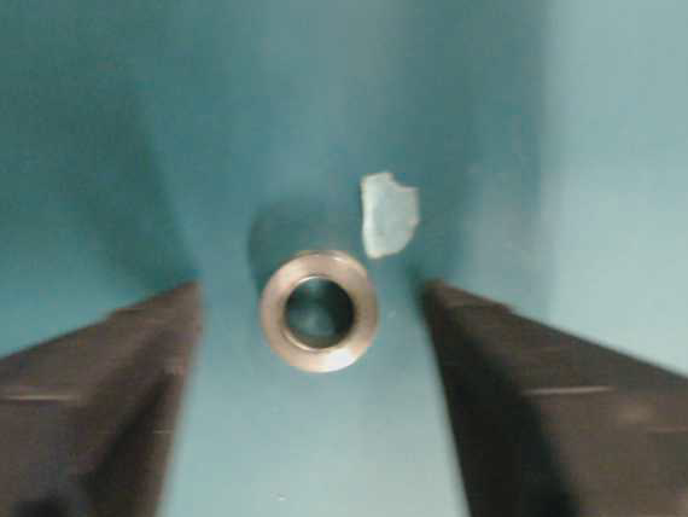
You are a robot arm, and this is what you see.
Question: Under 20 centimeters from the camera, pixel (123,280)? Reply YES or NO.
Answer: YES

Question: How far off is pixel (548,143) from whoever took this picture? Give it in centimeters. Digits only.
Answer: 16.3

Question: Give me the direct distance from pixel (548,143) to pixel (174,5). Give it in centimeters. Digits only.
Answer: 8.2

Question: What distance separates pixel (372,459) from the camera? Give it in centimeters. Digits only.
Answer: 17.3

Question: From the camera, how far is pixel (407,196)? Give it in centimeters. Digits only.
Answer: 16.2

Question: How far into the scene is pixel (472,97), counting from the camera? Give it in centimeters. Digits only.
Answer: 16.1

Question: camera to pixel (654,48) distance pls
Give it in centimeters. Digits only.
Answer: 16.0

